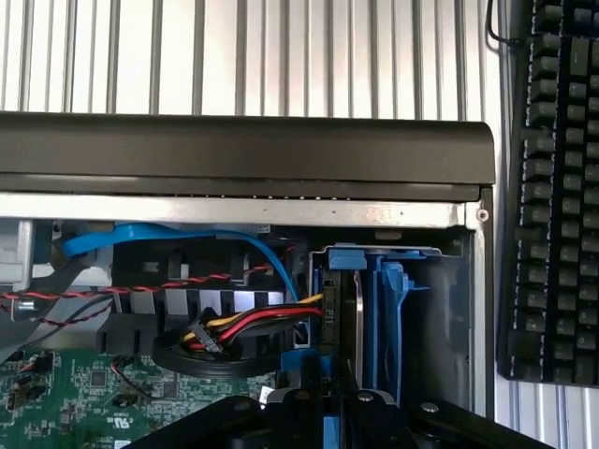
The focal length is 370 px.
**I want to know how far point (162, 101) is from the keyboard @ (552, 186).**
34.8 centimeters

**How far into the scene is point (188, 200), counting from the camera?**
15.3 centimeters

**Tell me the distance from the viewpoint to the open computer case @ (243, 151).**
15.4 centimeters

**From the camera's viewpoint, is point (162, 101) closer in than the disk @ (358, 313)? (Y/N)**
N

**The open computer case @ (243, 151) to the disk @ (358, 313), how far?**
8.9 centimeters

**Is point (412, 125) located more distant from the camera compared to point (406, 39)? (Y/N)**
N

